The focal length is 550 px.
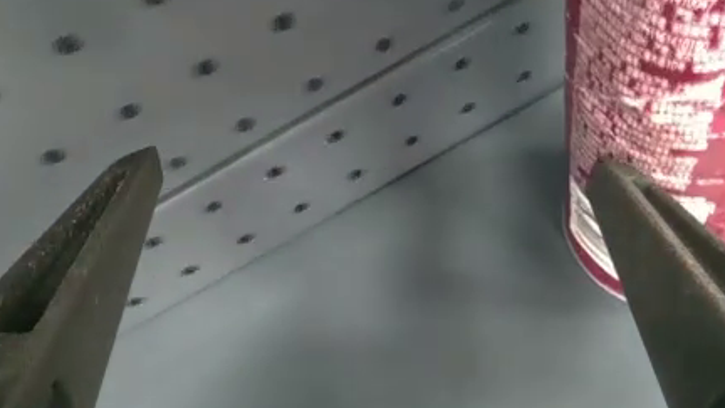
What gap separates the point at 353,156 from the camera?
198 mm

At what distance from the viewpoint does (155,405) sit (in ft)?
0.64

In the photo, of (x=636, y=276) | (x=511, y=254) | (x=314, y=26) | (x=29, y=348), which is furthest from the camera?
(x=511, y=254)

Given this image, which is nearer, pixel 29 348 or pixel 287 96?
pixel 29 348

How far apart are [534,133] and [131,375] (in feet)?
0.59

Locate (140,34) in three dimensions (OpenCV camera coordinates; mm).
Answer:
(-54, -41, 130)

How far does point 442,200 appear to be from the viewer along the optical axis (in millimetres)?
215

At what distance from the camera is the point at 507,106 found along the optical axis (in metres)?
0.21

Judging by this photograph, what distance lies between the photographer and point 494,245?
7.97 inches

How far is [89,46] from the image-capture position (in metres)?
0.13

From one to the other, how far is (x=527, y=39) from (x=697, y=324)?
127 mm

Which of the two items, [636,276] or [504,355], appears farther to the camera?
[504,355]

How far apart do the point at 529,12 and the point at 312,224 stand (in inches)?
4.26

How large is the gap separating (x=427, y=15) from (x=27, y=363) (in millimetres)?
139

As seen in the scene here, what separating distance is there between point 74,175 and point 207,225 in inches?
1.99

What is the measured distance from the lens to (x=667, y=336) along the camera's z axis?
10.0cm

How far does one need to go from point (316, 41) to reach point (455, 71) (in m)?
0.06

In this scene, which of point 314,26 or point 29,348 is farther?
point 314,26

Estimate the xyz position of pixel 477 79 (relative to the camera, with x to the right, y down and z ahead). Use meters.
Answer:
(0.040, -0.044, 0.197)

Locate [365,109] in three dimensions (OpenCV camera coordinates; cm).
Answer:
(0.1, -3.1, 18.4)

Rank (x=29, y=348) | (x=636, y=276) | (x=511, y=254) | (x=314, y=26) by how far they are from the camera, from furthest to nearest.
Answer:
(x=511, y=254), (x=314, y=26), (x=636, y=276), (x=29, y=348)

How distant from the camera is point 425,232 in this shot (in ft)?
0.69

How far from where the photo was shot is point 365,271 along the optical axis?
0.21m
